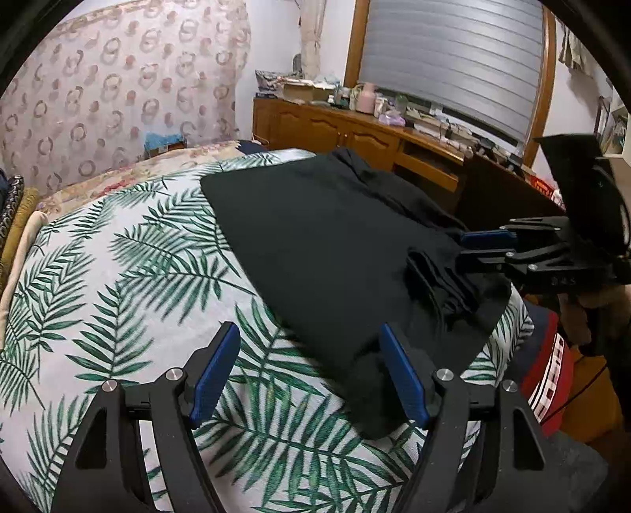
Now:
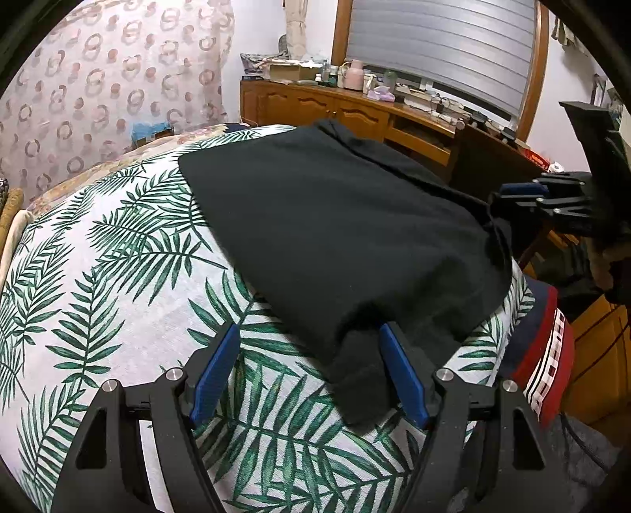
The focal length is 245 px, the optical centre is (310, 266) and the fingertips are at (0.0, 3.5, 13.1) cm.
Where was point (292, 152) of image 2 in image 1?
[308, 180]
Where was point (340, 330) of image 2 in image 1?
[359, 352]
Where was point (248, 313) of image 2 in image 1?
[277, 338]
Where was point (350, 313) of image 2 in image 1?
[372, 341]
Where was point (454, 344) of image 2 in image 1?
[458, 367]
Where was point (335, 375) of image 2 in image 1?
[351, 391]
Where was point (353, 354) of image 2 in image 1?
[367, 371]
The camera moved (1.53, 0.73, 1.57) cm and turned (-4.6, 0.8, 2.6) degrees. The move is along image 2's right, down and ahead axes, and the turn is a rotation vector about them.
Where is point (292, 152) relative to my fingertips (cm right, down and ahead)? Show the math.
Same point in image 1: (308, 180)
Lens distortion: too large to triangulate
Depth by eye: about 26.4 cm
Right of the camera: about -2.1 cm
Down from the camera: about -13.2 cm
From the fingertips = (right, down, depth) - fingertips = (-2.1, -13.2, 26.4) - (0.0, 3.5, 13.1) = (-2.1, -16.7, 13.3) cm
Between the fingers? no
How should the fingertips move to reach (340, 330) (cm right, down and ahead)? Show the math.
Same point in image 1: (359, 352)
Lens distortion: too large to triangulate
Depth by eye: about 11.9 cm
Right of the camera = (x - centre x) * depth / focal length = (340 - 310) * 11.9 / 245 = 1.5 cm
Down from the camera = (y - centre y) * depth / focal length = (330 - 266) * 11.9 / 245 = 3.1 cm
From the fingertips = (right, down, depth) - fingertips = (1.5, 3.1, 11.9) - (0.0, 3.5, 13.1) = (1.5, -0.4, -1.2) cm
Between the fingers? yes
